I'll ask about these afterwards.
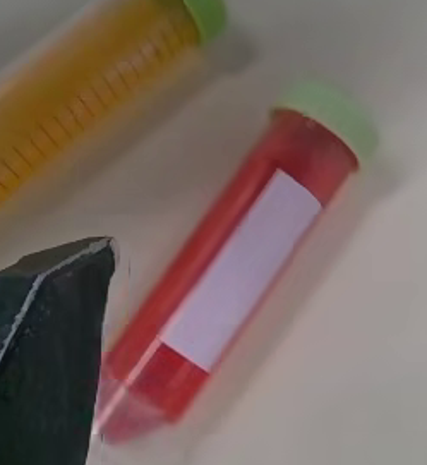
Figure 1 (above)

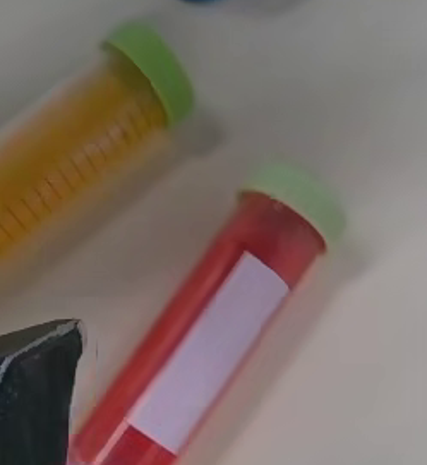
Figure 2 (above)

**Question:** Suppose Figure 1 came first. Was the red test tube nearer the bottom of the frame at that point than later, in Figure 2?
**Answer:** no

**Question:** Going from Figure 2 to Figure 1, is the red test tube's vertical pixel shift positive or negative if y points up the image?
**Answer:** positive

